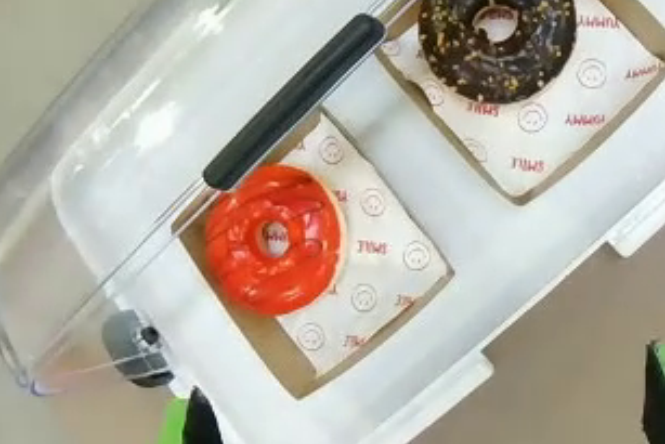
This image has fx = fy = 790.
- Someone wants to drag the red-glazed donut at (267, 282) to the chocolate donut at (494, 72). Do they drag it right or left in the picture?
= right
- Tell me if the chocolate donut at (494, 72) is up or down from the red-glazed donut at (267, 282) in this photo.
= up
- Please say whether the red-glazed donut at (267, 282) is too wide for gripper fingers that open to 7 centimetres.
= Yes.
